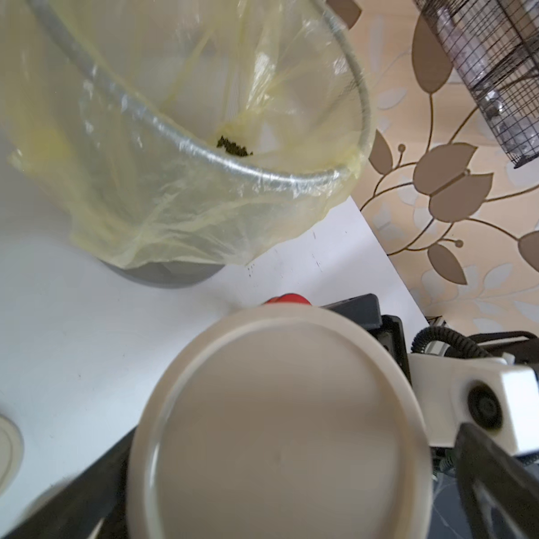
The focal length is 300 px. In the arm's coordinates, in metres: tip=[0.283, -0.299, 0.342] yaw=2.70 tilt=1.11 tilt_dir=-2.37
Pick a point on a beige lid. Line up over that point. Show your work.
Beige lid: at (276, 429)
Spot straight below the gripper: (136, 453)
Error right in the picture ≈ -0.016 m (measured parallel to the ground, though from here the point appears right of the landing spot)
Error up in the picture ≈ 0.001 m
Picture right, in the arm's axes = (cos(yaw), sin(yaw)) = (cos(2.70), sin(2.70)) = (-0.904, 0.427)
Picture up, in the arm's axes = (-sin(yaw), cos(yaw)) = (-0.427, -0.904)
Move = error right * picture right + error up * picture up = -0.016 * (-0.904, 0.427) + 0.001 * (-0.427, -0.904) = (0.014, -0.008) m
New position = tip + move = (0.283, -0.299) + (0.014, -0.008) = (0.297, -0.307) m
Length of the move = sqrt(0.014^2 + (-0.008)^2) = 0.016 m
Lined up before the move (within 0.02 m)? 0.016 < 0.02, so yes
